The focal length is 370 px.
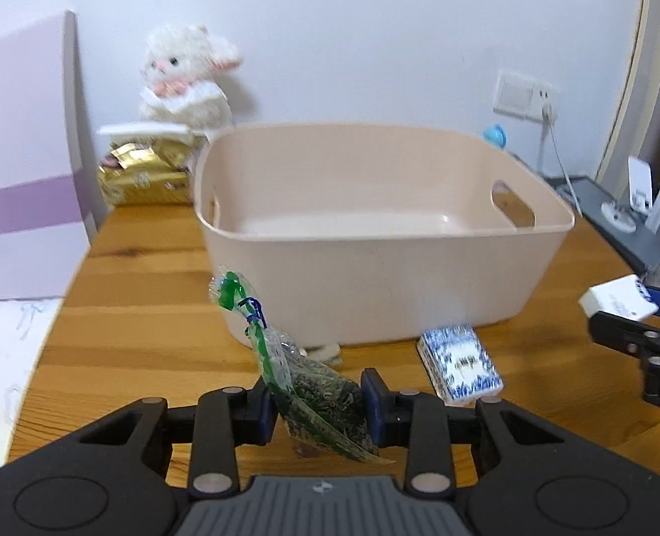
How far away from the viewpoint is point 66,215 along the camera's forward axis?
0.53m

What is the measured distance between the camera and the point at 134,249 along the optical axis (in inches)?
14.33

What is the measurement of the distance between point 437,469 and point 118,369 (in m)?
0.27

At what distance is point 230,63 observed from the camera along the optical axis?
0.46 meters

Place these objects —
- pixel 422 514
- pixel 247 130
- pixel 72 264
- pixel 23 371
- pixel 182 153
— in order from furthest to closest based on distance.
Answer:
pixel 72 264, pixel 23 371, pixel 182 153, pixel 247 130, pixel 422 514

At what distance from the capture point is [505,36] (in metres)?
0.55

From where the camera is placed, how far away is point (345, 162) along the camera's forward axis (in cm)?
38.0

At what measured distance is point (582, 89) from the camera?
62.1 centimetres

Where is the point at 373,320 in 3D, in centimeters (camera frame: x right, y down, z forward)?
(3.1, 3.6, 25.6)

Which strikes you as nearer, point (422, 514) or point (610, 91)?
point (422, 514)

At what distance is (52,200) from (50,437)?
0.48 m

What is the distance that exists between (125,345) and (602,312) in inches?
12.92

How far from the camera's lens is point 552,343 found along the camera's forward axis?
30.1 cm

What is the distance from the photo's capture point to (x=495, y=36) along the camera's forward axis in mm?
546

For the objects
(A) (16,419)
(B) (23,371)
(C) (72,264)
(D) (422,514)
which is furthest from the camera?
(C) (72,264)

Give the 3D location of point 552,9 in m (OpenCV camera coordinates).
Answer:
(0.442, -0.517, 0.503)

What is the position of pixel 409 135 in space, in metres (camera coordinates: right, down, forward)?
(0.085, -0.142, 0.375)

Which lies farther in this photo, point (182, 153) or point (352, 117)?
point (352, 117)

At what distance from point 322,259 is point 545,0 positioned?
2.392 ft

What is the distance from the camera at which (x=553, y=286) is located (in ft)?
1.20

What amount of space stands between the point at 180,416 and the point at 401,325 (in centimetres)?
20.2

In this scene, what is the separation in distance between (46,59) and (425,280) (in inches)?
25.25

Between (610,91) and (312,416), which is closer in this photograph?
(312,416)
